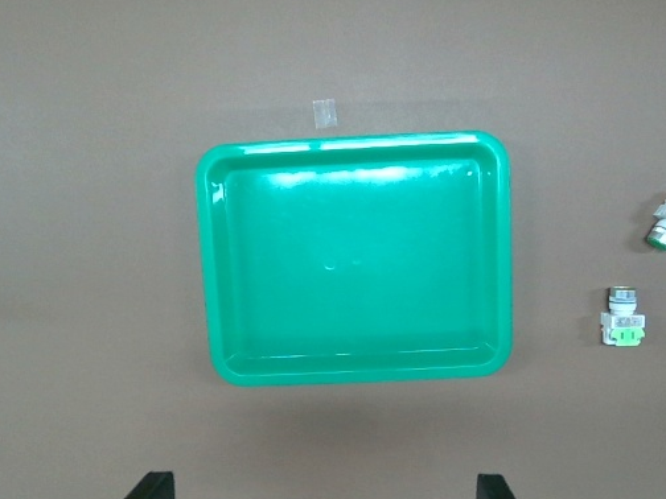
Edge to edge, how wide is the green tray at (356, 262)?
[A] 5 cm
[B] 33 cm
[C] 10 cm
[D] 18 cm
B
